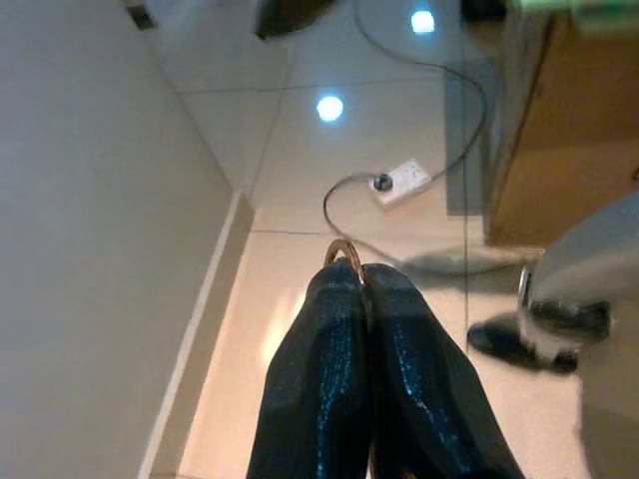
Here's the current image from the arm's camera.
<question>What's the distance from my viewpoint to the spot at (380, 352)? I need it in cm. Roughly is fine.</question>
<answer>7 centimeters</answer>
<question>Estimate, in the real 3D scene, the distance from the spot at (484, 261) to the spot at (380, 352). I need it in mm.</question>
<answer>862 millimeters</answer>
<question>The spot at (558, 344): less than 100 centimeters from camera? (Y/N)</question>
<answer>Y</answer>
